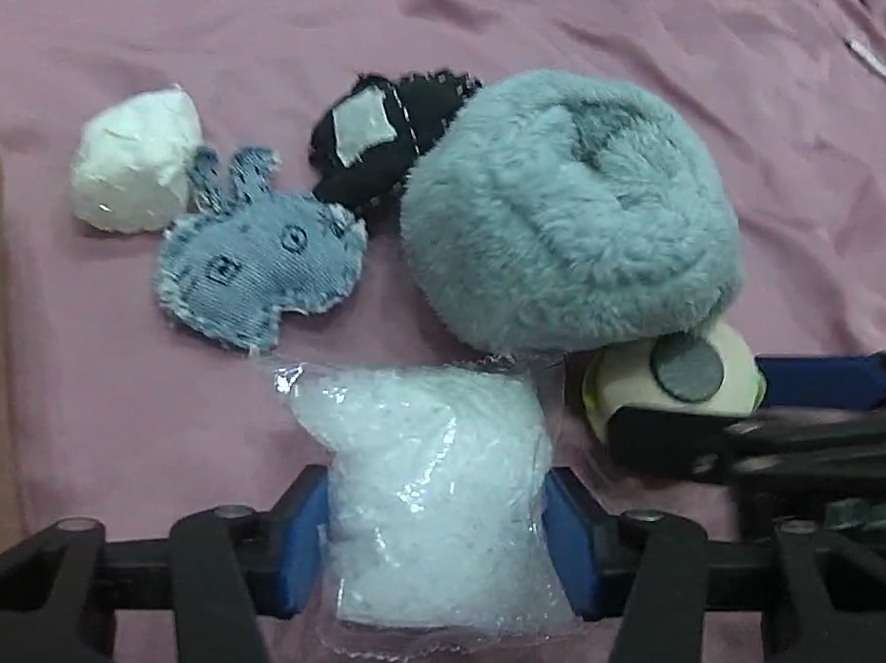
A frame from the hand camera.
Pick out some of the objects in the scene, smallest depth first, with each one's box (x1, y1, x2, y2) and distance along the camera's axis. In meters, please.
gray plush ball: [401, 70, 741, 353]; 0.175 m
white crumpled ball: [70, 85, 202, 233]; 0.203 m
beige round object: [584, 322, 765, 441]; 0.205 m
blue denim bunny toy: [155, 147, 366, 352]; 0.208 m
black fabric toy: [310, 70, 481, 216]; 0.230 m

